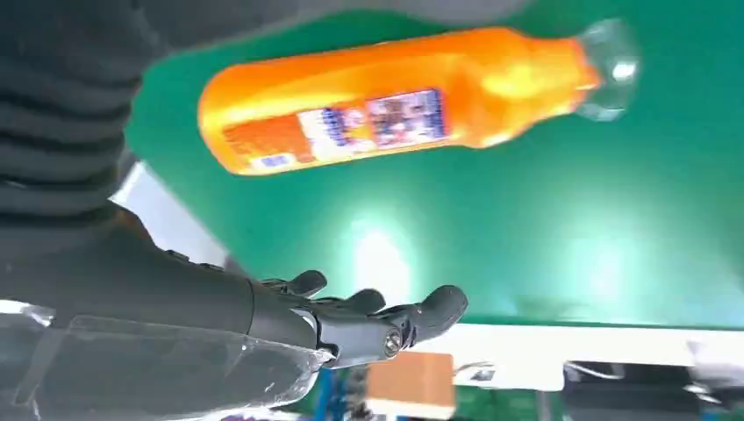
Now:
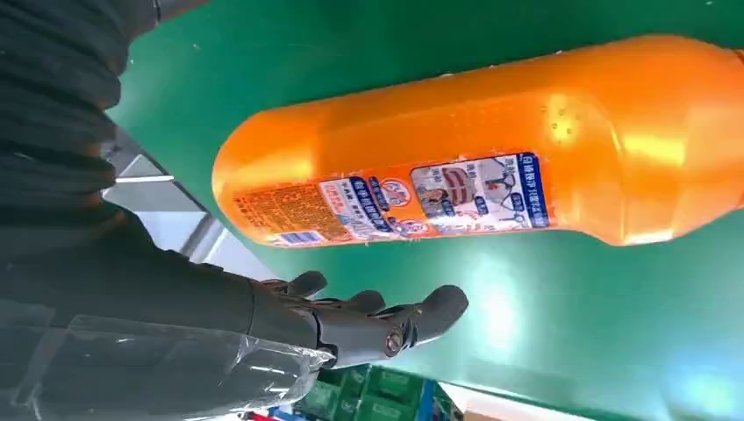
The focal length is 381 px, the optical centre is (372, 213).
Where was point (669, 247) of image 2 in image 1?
[508, 166]
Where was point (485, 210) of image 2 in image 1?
[409, 128]
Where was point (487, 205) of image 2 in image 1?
[411, 124]
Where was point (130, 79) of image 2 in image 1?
hidden
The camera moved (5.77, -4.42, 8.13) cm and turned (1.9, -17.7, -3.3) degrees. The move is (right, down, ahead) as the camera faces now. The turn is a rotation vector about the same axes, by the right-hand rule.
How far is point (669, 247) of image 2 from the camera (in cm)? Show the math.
Same point in image 1: (508, 166)
Lens distortion: small
Without the rotation = (508, 166) rotated by (-1.9, 17.7, 3.3) degrees = (665, 185)
Parallax in y = 185 − 247 = -62 px
Pixels from centre = 185 − 213 = -28 px
Depth = (focal length × move down − pixels from centre × move ahead) / parallax = (381 × (-4.42) − (-28) × 8.13) / (-62) = (-1684.02 − (-227.64)) / (-62) = -1456.38 / (-62) = 23.5 cm
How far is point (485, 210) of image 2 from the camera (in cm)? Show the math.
Same point in image 1: (409, 128)
Lens distortion: small
Without the rotation = (409, 128) rotated by (-1.9, 17.7, 3.3) degrees = (540, 141)
Parallax in y = 141 − 210 = -69 px
Pixels from centre = 141 − 213 = -72 px
Depth = (focal length × move down − pixels from centre × move ahead) / parallax = (381 × (-4.42) − (-72) × 8.13) / (-69) = (-1684.02 − (-585.36)) / (-69) = -1098.66 / (-69) = 15.9 cm
